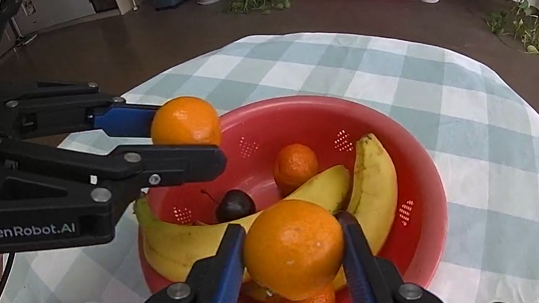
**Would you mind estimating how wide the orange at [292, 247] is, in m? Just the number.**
0.035

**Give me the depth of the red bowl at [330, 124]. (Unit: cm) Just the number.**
24.7

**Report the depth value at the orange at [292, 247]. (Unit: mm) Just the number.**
101

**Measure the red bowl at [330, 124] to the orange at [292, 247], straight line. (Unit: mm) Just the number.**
158

